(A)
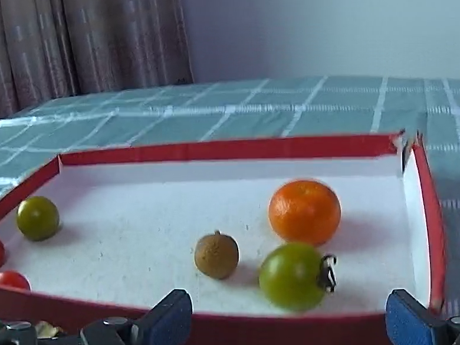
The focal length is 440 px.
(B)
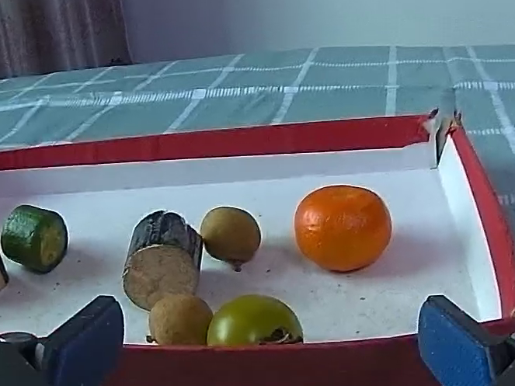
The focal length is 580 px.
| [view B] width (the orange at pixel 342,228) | 4.5 cm |
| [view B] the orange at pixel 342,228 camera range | 25.7 cm |
